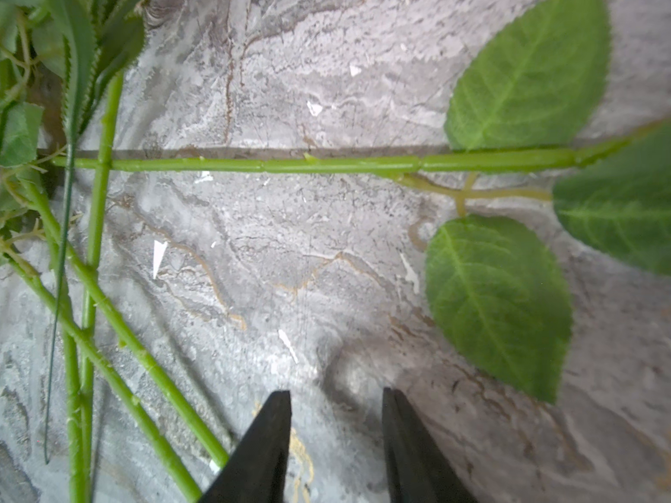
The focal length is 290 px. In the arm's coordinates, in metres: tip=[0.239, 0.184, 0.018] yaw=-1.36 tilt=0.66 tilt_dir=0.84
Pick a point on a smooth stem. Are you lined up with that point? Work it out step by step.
Smooth stem: at (163, 450)
Going straight down, the gripper lands at: (353, 392)
Offset right in the picture: about -0.080 m
Offset up in the picture: about -0.032 m
Picture right, in the arm's axes = (cos(yaw), sin(yaw)) = (cos(-1.36), sin(-1.36)) = (0.209, -0.978)
Picture up, in the arm's axes = (-sin(yaw), cos(yaw)) = (0.978, 0.209)
Move = offset right * picture right + offset up * picture up = -0.080 * (0.209, -0.978) + (-0.032) * (0.978, 0.209) = (-0.048, 0.072) m
Goal = tip + move = (0.239, 0.184) + (-0.048, 0.072) = (0.191, 0.256) m
Length of the move = sqrt((-0.048)^2 + 0.072^2) = 0.087 m
Lined up (within 0.02 m)? 0.087 >= 0.02, so no
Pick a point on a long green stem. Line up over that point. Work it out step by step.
Long green stem: at (39, 205)
Going straight down, the gripper lands at: (353, 392)
Offset right in the picture: about -0.174 m
Offset up in the picture: about 0.070 m
Picture right, in the arm's axes = (cos(yaw), sin(yaw)) = (cos(-1.36), sin(-1.36)) = (0.209, -0.978)
Picture up, in the arm's axes = (-sin(yaw), cos(yaw)) = (0.978, 0.209)
Move = offset right * picture right + offset up * picture up = -0.174 * (0.209, -0.978) + 0.070 * (0.978, 0.209) = (0.032, 0.185) m
Goal = tip + move = (0.239, 0.184) + (0.032, 0.185) = (0.271, 0.369) m
Length of the move = sqrt(0.032^2 + 0.185^2) = 0.188 m
Lined up to begin with (within 0.02 m)? 0.188 >= 0.02, so no
